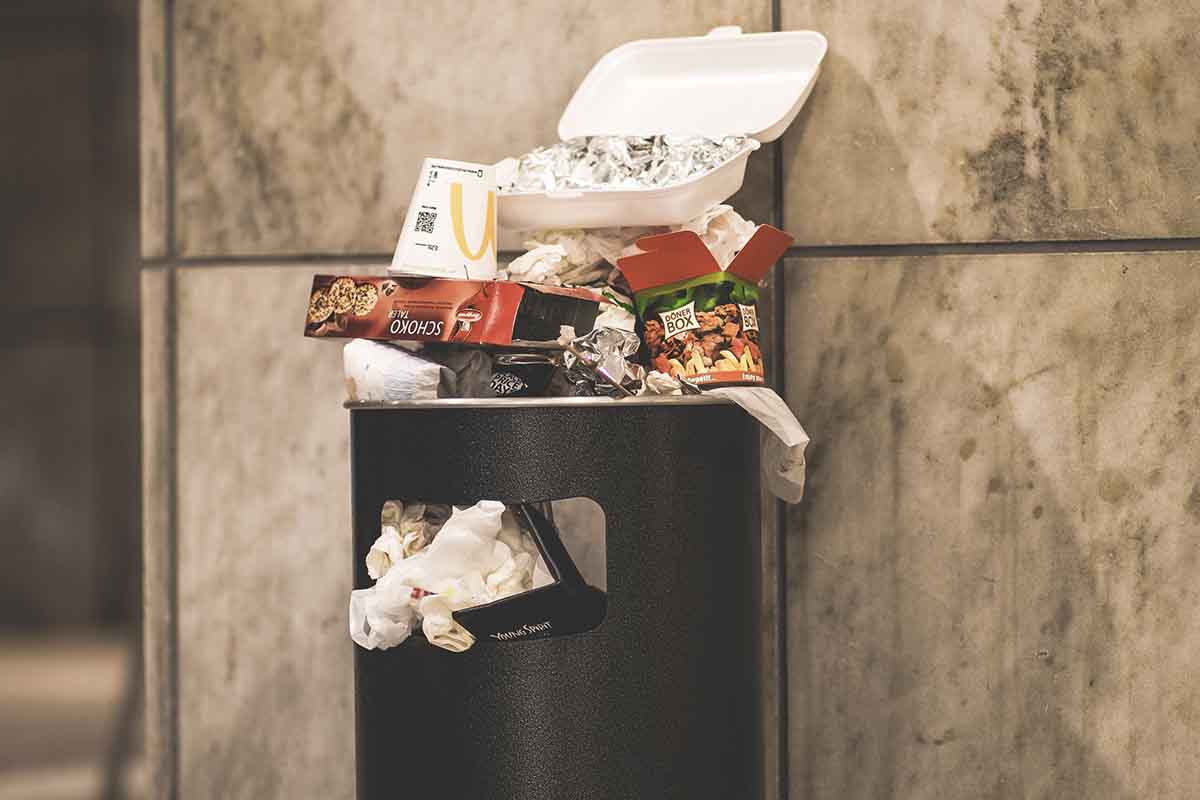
- How long is the chocolate box at 445,311 please? (in mm)
- 213 millimetres
- So how far away from us is the chocolate box at 445,311 in this picture? (in mm)
- 1101 millimetres
- Compare the crumpled foil wrapper at 620,162 with the white styrofoam clamshell container and say which is bigger.
- the white styrofoam clamshell container
